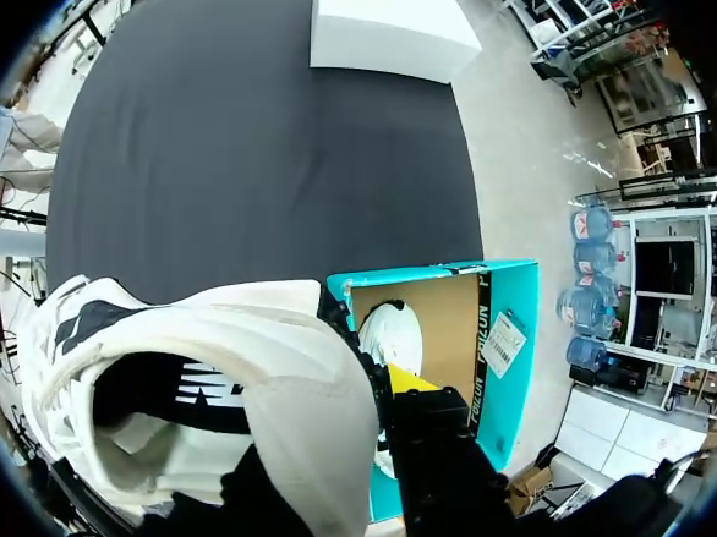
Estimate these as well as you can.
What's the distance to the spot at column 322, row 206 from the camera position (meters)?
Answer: 0.392
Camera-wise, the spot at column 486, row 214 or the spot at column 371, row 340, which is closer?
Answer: spot at column 371, row 340
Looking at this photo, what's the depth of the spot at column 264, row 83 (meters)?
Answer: 0.358
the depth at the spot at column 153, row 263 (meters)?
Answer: 0.325
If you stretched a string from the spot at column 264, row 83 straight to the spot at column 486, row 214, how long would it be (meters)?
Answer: 1.392
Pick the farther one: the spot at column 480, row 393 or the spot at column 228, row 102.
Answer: spot at column 480, row 393
